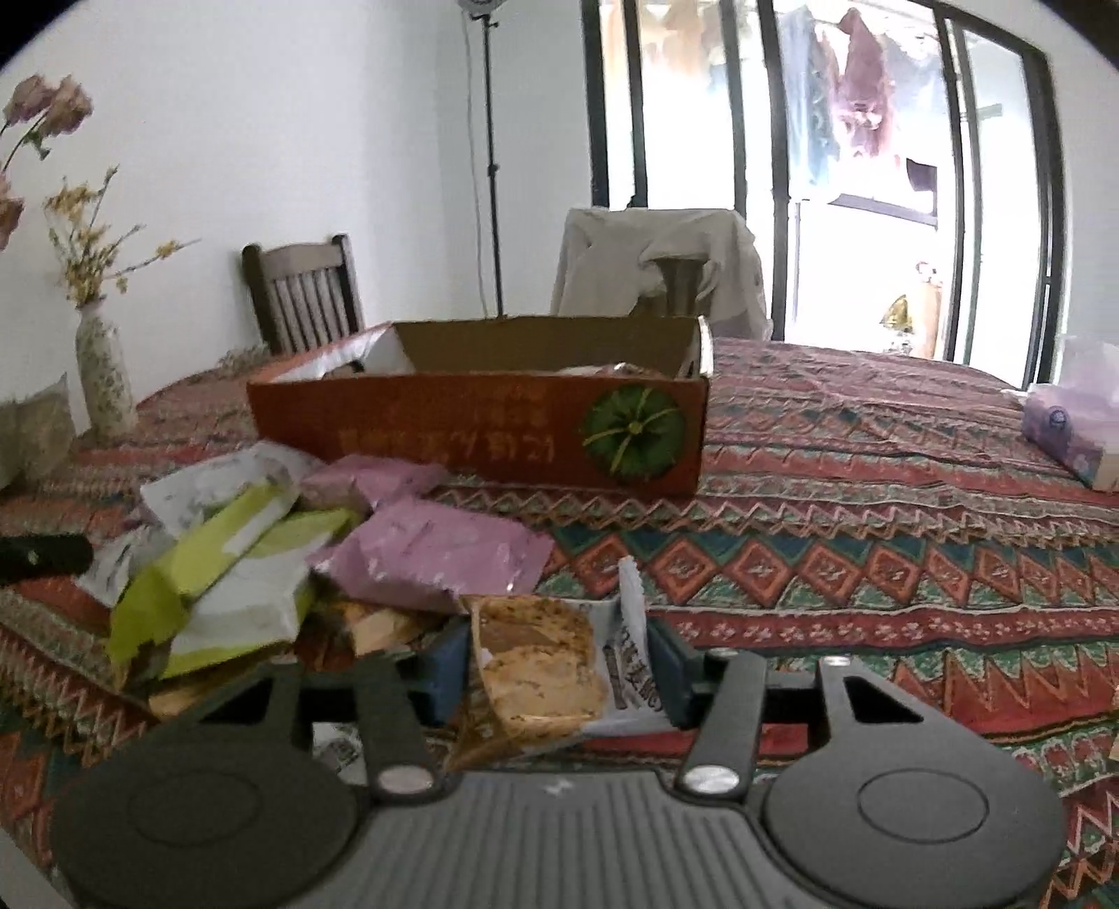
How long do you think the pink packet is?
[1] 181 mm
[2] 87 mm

[2] 87 mm

